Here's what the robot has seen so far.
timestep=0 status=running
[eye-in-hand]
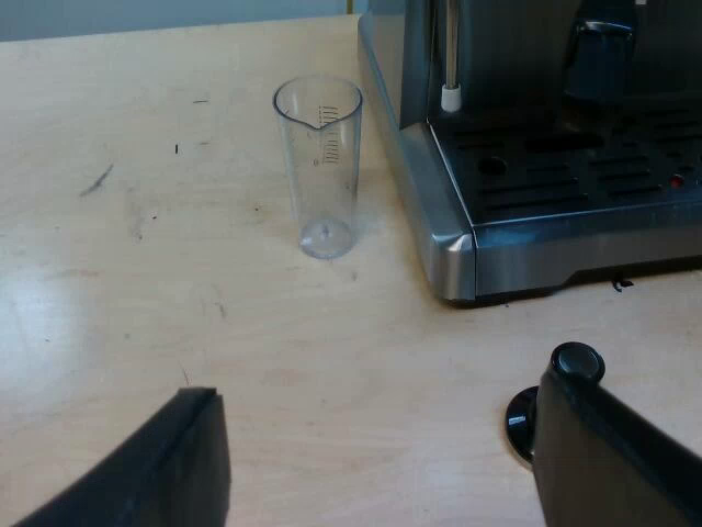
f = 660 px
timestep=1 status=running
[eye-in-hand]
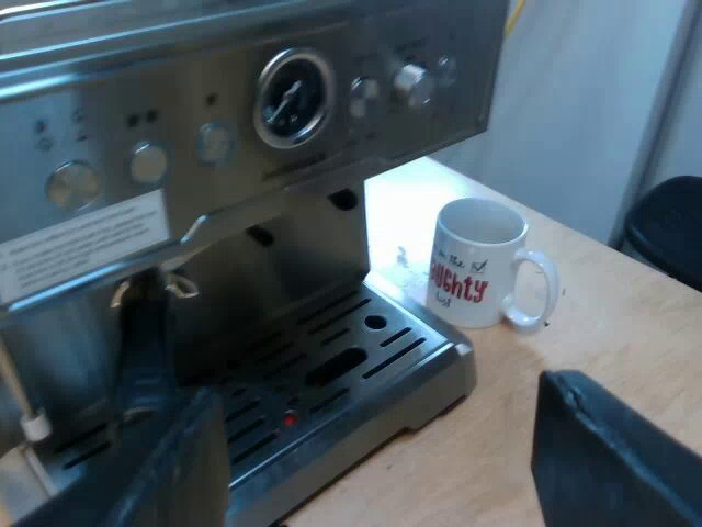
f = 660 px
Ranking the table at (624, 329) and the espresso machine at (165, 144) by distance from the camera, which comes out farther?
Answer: The table, it's more distant.
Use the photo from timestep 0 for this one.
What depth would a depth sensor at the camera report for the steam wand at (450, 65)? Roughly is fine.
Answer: Depth: 0.41 metres.
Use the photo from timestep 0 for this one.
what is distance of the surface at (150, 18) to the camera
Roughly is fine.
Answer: Close to 0.85 metres.
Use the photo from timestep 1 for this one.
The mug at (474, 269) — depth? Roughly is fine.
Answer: About 0.57 metres.
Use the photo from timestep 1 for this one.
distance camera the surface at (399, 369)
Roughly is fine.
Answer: Estimated at 0.48 metres.
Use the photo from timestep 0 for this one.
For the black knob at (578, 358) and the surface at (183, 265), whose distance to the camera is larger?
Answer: The surface at (183, 265).
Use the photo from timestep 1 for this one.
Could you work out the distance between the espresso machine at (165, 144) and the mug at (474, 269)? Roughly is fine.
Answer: My estimate is 0.35 metres.
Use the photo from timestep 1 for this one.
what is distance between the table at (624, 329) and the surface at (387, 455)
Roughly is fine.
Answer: Close to 0.27 metres.
